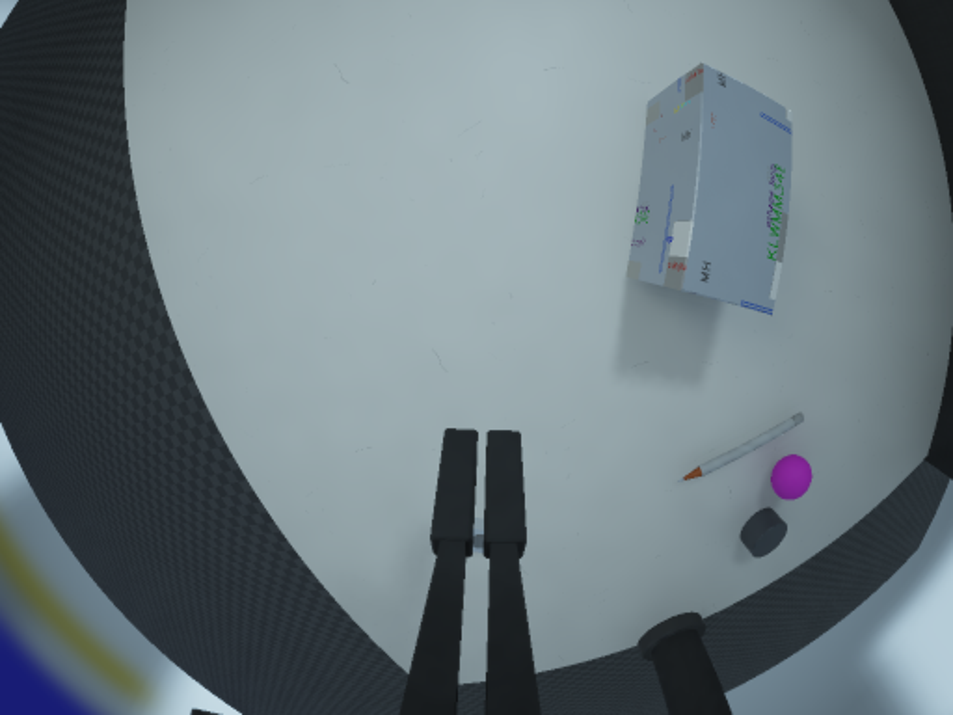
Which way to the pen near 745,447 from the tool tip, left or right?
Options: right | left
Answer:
right
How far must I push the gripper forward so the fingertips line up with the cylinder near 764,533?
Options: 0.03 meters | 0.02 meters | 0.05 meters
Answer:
0.05 meters
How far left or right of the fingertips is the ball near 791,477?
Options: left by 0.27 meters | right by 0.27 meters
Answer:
right by 0.27 meters
